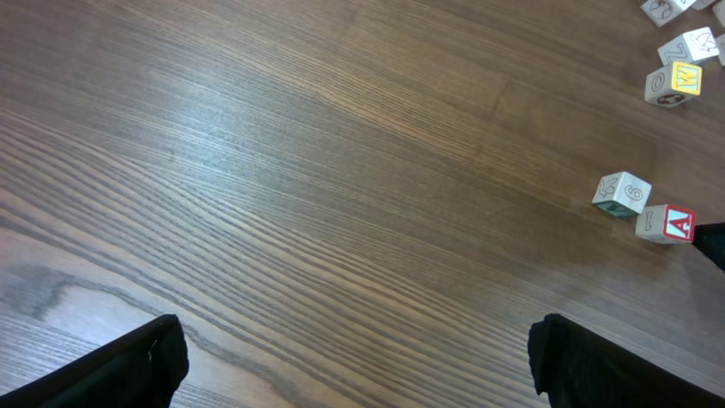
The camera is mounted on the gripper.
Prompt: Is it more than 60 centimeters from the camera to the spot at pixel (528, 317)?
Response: No

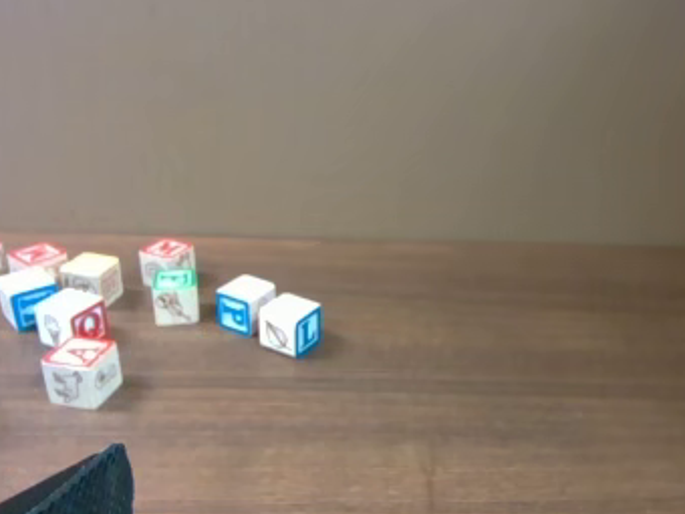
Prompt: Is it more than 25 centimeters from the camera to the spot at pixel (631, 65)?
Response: Yes

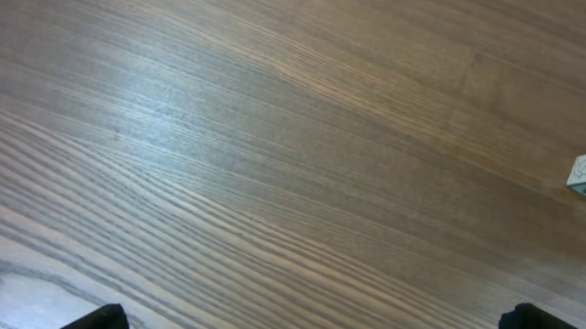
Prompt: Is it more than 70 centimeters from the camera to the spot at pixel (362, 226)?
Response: No

